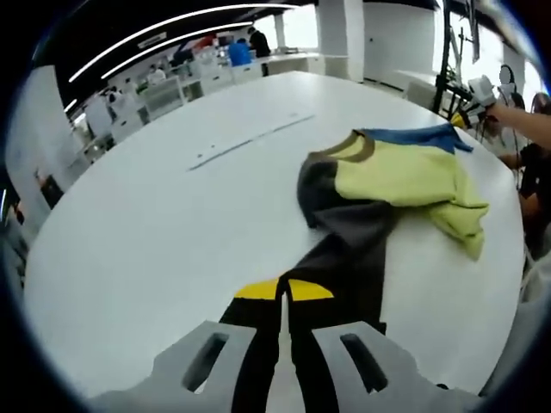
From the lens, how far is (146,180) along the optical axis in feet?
0.952

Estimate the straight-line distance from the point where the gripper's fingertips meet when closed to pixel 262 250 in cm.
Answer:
5.9

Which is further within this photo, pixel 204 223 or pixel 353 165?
pixel 353 165

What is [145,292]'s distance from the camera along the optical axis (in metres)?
0.149

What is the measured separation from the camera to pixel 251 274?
0.164m

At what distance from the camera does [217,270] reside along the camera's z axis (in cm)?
16.8

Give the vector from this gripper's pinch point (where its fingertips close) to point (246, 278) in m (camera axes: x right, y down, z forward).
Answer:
(-0.032, 0.021, 0.037)

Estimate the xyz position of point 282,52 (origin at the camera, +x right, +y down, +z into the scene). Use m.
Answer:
(-0.007, -3.486, 3.169)

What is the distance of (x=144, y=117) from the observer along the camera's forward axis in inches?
54.58

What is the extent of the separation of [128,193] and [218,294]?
301 mm

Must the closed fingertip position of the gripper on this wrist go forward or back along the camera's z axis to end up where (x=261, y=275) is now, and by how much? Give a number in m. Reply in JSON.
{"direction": "forward", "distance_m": 0.038}

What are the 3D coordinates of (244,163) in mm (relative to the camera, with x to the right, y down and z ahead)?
(-60, -63, 280)

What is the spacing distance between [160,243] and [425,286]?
0.311m

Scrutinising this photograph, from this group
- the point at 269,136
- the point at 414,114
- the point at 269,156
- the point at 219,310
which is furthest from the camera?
the point at 414,114

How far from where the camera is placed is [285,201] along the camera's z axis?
22.0 cm

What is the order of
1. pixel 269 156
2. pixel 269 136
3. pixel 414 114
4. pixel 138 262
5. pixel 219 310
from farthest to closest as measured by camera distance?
pixel 414 114, pixel 269 136, pixel 269 156, pixel 138 262, pixel 219 310

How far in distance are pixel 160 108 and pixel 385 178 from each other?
2.127m

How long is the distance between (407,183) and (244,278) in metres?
0.207

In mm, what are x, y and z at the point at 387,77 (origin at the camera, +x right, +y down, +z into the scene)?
(2595, -3099, 3186)

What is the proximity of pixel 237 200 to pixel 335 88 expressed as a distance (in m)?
0.578

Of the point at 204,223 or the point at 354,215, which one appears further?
the point at 204,223

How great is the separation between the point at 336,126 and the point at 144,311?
43.7cm

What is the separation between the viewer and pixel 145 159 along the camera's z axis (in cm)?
35.4

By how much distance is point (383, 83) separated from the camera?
3.391 metres

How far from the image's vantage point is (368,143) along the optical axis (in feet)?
0.917

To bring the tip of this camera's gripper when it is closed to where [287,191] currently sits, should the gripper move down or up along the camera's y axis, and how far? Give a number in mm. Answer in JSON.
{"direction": "up", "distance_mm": 65}

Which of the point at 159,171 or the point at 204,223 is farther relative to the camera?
the point at 159,171
